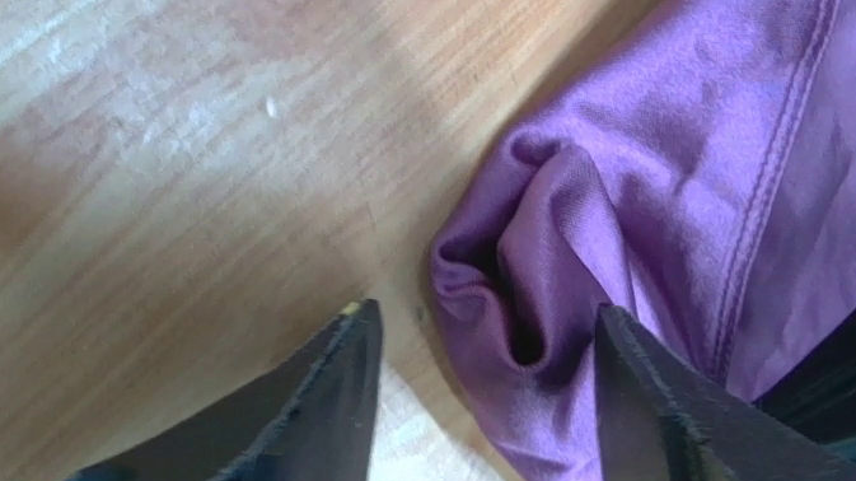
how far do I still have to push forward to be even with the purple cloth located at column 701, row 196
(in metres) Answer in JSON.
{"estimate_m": 0.053}
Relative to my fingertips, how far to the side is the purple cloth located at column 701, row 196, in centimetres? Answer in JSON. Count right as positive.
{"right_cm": 5.2}
